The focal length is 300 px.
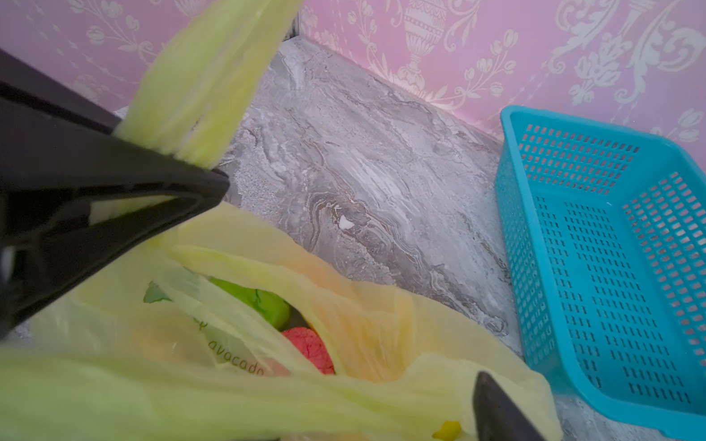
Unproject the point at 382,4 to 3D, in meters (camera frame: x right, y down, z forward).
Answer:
(0.056, -0.376, 0.556)

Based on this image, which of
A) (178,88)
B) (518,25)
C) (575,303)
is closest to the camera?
(178,88)

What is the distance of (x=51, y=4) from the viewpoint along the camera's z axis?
423 millimetres

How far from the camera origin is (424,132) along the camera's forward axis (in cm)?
51.9

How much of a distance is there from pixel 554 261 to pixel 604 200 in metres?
0.167

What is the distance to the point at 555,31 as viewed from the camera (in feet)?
1.354

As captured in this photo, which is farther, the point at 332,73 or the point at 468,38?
the point at 332,73

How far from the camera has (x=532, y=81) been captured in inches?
18.32

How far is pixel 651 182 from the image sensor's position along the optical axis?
1.311ft

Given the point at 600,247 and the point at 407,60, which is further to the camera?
the point at 407,60

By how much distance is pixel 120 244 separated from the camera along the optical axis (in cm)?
10.5

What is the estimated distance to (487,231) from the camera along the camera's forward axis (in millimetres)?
404

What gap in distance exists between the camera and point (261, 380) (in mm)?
96

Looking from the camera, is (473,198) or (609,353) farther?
(473,198)

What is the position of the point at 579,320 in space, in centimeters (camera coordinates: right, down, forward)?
(26.7, 11.0, 33.6)

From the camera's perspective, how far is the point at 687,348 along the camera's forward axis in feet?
1.034

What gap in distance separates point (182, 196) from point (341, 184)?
32.3cm

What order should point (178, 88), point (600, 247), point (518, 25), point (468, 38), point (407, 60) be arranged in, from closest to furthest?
point (178, 88), point (600, 247), point (518, 25), point (468, 38), point (407, 60)

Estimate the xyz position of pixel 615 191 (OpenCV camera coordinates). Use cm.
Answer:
(40.6, -4.2, 43.7)

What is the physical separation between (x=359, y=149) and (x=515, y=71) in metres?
0.282

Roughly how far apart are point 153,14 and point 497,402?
0.669 metres

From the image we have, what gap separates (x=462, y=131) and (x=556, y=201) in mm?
192

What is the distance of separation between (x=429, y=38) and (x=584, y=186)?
1.151ft
